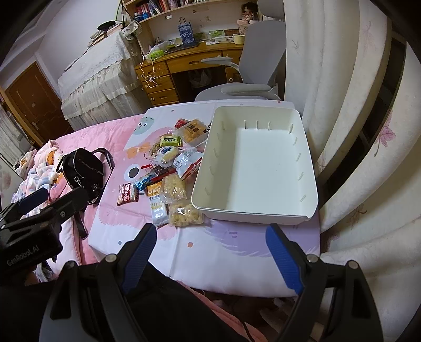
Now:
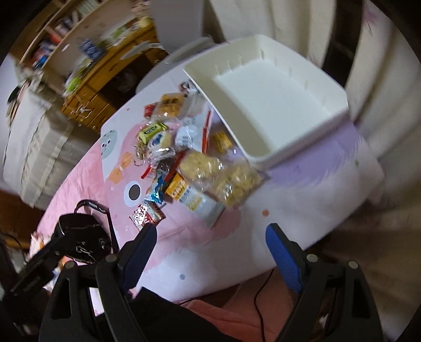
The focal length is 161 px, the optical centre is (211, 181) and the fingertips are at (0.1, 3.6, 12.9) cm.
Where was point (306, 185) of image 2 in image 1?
[231, 249]
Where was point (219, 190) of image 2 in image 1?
[172, 209]
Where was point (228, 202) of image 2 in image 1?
[172, 220]
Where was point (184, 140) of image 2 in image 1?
[176, 163]
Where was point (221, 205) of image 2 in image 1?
[168, 218]
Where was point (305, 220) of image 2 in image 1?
[210, 270]
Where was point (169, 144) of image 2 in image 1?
[169, 158]
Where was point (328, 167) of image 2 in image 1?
[260, 250]
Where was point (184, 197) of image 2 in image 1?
[153, 197]
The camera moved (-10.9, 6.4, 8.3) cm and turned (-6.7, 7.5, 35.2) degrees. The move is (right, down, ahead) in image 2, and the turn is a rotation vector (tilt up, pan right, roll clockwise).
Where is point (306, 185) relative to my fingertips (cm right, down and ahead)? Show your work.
Match in image 1: (231, 249)
Lens distortion: too large to triangulate
Depth ≈ 26.1 cm
Right of the camera ≈ 17.7 cm
Down from the camera ≈ 0.7 cm
Offset = (right, down, depth) − fingertips = (17.7, 0.7, 26.1) − (0.1, 3.6, 12.9) = (17.6, -2.9, 13.2) cm
Between the fingers? no
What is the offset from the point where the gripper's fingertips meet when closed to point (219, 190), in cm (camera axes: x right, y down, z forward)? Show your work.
Match in image 1: (172, 209)
Lens distortion: small
Corrected for the turn = (172, 209) rotated by (6.7, -7.5, -35.2) degrees = (170, 215)
Disparity in x = 170 − 219 = -49 px
Pixels from centre = 170 − 211 = -41 px
Depth = (focal length × move right − pixels from centre × move ahead) ÷ disparity = (161 × (-10.9) − (-41) × 8.3) ÷ (-49) = (-1754.9 − (-340.3)) ÷ (-49) = -1414.6 ÷ (-49) = 28.9 cm
Right of the camera = (x − centre x) × depth ÷ focal length = (219 − 211) × 28.9 ÷ 161 = 1.4 cm
Down from the camera = (y − centre y) × depth ÷ focal length = (190 − 181) × 28.9 ÷ 161 = 1.6 cm
Offset = (right, down, depth) − fingertips = (1.4, 1.6, 28.9) − (0.1, 3.6, 12.9) = (1.3, -2.0, 16.0) cm
Between the fingers? no
